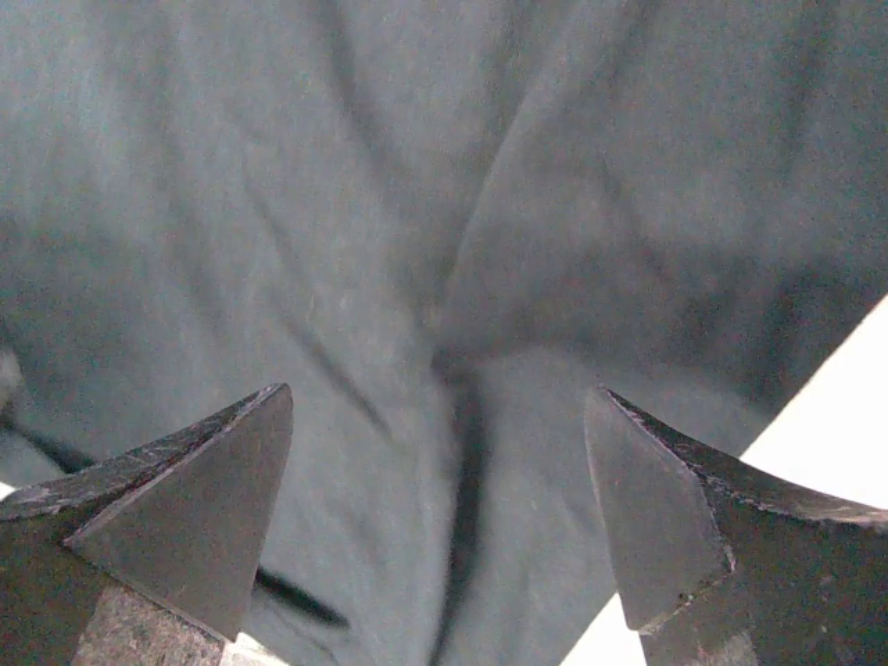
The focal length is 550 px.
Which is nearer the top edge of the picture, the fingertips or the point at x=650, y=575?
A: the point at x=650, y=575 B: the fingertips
B: the fingertips
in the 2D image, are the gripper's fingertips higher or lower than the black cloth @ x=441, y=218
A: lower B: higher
A: lower
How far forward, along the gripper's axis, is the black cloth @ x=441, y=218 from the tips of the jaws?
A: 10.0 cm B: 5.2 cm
B: 5.2 cm
